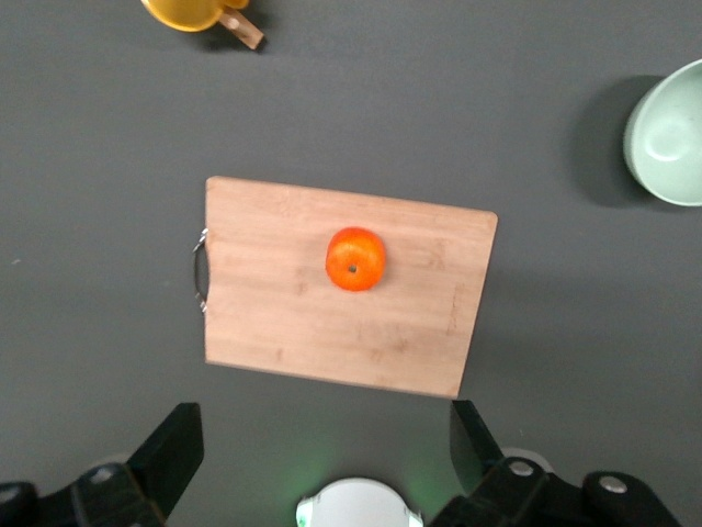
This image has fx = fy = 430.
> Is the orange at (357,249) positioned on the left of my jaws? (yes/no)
no
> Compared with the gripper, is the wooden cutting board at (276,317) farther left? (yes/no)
yes
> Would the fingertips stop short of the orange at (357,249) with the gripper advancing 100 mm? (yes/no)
yes
